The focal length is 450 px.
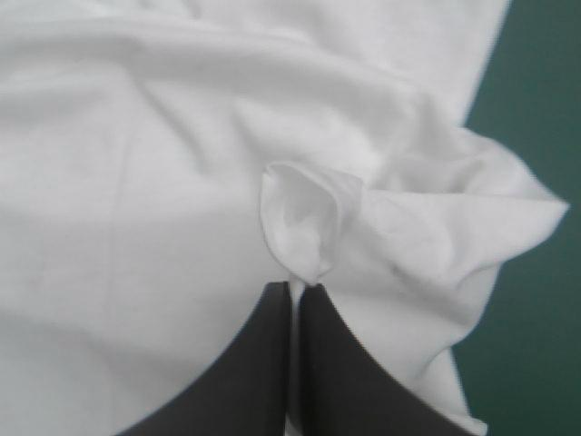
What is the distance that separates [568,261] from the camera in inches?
7.69

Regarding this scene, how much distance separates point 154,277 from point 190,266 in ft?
0.052

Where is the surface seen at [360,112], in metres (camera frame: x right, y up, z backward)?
(0.031, 0.037, -0.195)

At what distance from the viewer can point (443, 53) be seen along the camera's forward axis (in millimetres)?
203

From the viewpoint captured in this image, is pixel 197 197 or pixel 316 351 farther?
pixel 197 197

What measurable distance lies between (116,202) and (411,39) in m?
0.150

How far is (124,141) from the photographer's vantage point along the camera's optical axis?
0.662 ft

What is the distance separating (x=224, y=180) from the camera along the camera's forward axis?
0.199 m

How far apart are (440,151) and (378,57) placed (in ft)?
0.164

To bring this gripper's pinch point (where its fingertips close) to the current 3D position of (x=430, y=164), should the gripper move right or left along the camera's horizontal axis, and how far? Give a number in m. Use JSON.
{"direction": "right", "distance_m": 0.058}

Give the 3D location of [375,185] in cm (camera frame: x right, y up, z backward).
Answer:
(3.6, 0.5, -19.0)

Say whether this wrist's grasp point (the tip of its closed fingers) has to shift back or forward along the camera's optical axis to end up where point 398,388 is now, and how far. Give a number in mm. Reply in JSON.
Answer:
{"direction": "back", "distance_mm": 49}

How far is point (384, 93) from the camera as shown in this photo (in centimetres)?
19.2

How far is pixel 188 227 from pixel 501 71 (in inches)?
6.10

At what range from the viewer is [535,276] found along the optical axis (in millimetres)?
197

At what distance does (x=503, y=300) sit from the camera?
19.9 cm

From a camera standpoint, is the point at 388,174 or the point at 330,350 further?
the point at 388,174

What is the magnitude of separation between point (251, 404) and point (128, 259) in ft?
0.476

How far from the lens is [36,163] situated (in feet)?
0.666

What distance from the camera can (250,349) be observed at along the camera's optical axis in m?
0.085

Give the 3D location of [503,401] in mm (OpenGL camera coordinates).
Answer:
(94, -90, -199)

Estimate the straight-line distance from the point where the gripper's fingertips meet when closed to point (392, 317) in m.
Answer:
0.072

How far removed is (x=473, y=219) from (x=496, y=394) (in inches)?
3.27

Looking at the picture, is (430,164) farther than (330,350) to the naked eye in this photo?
Yes

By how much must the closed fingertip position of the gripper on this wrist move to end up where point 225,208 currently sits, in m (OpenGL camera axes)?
(-0.030, 0.027, -0.074)
